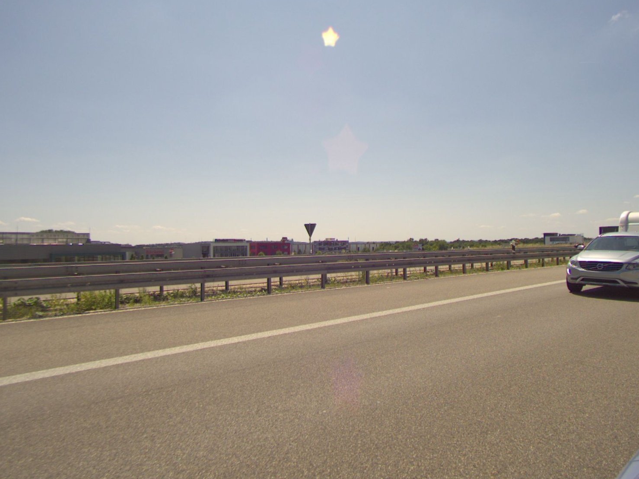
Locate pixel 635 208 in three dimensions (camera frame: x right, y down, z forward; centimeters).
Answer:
(1191, -112, 1633)

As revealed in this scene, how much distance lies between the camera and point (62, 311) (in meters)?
8.50

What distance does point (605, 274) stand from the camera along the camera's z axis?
10.9 meters

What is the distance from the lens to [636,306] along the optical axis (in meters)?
9.10

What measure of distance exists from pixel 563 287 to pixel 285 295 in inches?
308

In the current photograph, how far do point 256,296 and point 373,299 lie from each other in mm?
2896

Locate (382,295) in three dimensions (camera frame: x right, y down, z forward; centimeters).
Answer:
(158, 134, 1079)

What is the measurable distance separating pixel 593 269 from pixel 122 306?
37.0ft

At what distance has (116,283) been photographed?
9.05 meters

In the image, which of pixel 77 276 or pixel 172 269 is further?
pixel 172 269

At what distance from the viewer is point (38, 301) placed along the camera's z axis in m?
9.67

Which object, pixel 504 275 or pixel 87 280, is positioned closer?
pixel 87 280

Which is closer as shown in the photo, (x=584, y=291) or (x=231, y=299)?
(x=231, y=299)

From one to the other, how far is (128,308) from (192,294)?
293cm

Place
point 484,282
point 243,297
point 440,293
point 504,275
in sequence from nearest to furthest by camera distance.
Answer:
1. point 243,297
2. point 440,293
3. point 484,282
4. point 504,275

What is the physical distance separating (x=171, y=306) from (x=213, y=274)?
164cm

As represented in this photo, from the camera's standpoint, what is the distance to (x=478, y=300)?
997 cm

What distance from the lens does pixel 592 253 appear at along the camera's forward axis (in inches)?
453

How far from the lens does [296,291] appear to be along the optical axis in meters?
11.6

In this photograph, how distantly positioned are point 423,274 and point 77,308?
12.2 m

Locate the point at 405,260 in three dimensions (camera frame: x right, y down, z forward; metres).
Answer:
(3.07, 0.71, 15.31)

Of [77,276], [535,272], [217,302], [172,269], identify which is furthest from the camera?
[535,272]

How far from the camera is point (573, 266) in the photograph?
38.9 feet
